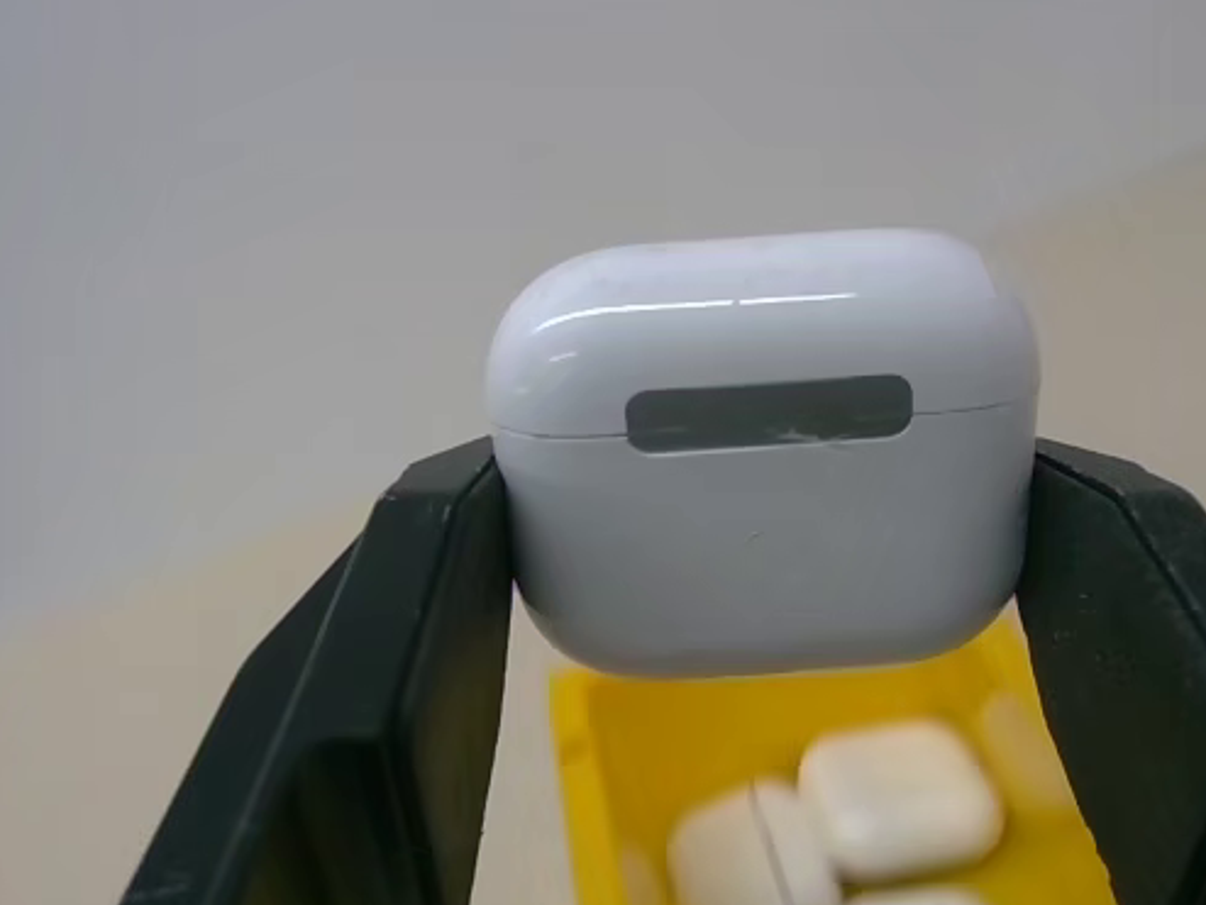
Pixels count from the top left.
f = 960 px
[request] I'd like the distance from the camera to the white case at (767, 440). (in inches)
[reply] ~3.3 inches
[request] How much is the width of the white case at (767, 440) (inches)?
[reply] ~1.9 inches
